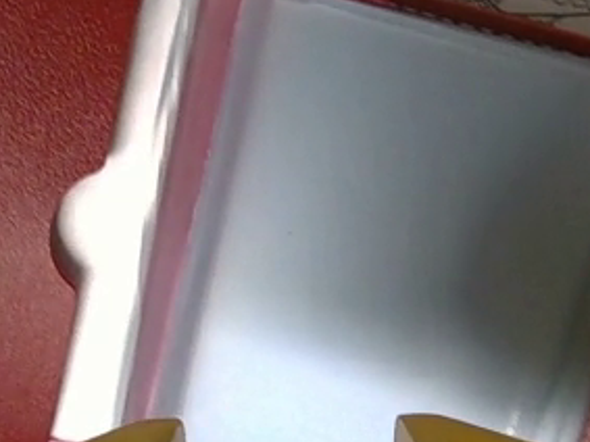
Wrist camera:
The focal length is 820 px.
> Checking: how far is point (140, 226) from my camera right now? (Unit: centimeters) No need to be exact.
14 cm.
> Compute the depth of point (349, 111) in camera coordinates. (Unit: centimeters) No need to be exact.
12 cm.
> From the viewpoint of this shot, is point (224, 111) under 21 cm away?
Yes.
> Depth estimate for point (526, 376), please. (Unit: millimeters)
118 mm.
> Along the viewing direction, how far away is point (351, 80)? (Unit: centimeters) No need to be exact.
12 cm.
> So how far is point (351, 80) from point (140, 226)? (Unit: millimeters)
48 mm.
